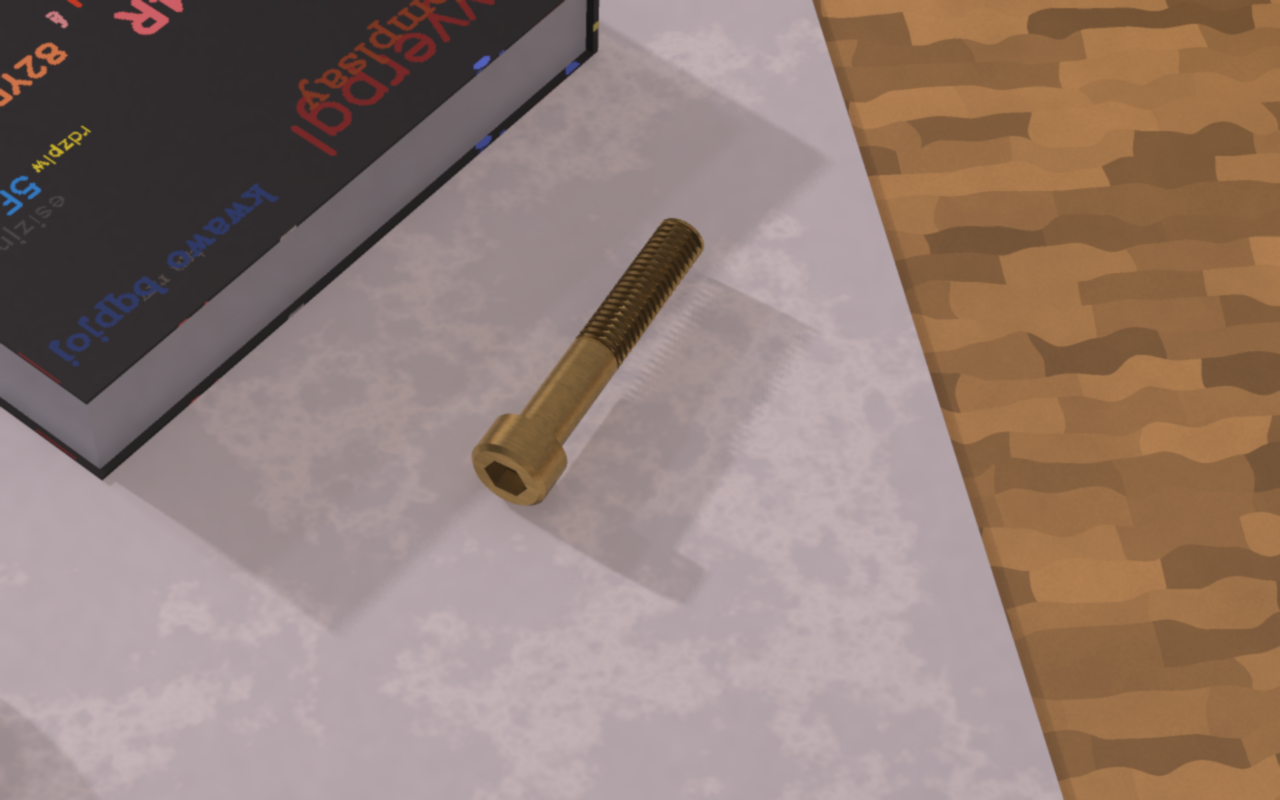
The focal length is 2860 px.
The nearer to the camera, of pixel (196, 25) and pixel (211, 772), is pixel (211, 772).
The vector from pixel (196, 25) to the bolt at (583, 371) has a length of 13 cm.
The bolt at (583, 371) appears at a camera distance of 62 cm.
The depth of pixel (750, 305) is 66 cm.
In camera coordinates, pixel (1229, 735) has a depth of 59 cm.
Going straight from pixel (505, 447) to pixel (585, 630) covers 4 cm.
